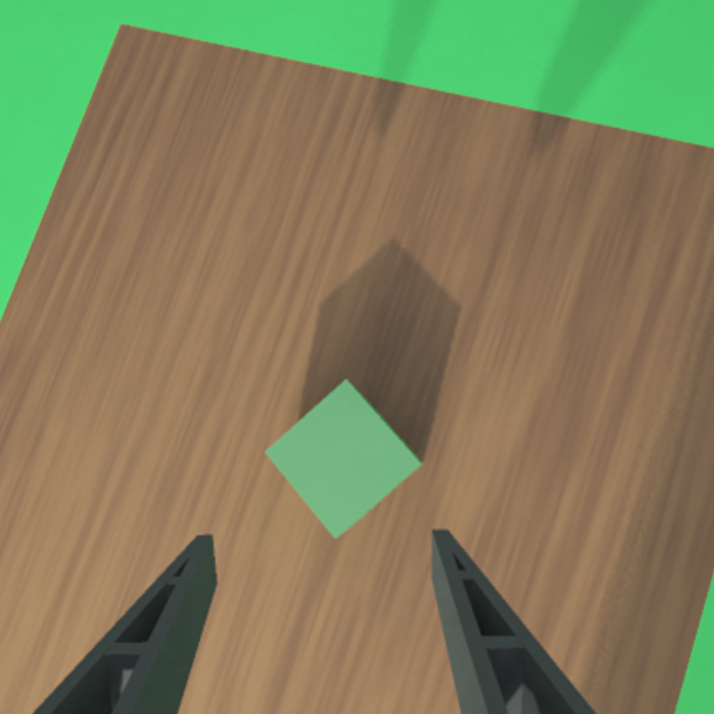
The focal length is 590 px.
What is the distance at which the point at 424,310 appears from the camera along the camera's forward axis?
29.4 cm

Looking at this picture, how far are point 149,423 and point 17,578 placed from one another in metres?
0.106

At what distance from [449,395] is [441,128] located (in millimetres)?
138

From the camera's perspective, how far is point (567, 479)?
27.2 cm

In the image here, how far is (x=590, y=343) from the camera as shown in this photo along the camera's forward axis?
0.281m

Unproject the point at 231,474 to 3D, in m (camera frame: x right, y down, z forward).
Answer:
(-0.063, 0.059, 0.293)

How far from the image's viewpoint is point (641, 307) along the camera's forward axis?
28.1 cm

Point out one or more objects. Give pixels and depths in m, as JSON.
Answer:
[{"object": "cube", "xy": [343, 458], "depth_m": 0.241}]

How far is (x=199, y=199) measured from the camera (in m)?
0.321

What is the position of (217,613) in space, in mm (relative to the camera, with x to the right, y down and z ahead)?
(-68, 124, 282)

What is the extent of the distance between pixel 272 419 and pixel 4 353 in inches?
6.29

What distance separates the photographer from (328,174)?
1.028 feet

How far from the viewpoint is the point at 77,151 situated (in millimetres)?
337

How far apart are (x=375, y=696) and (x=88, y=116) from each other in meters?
0.344

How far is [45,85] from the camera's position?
13.71 inches
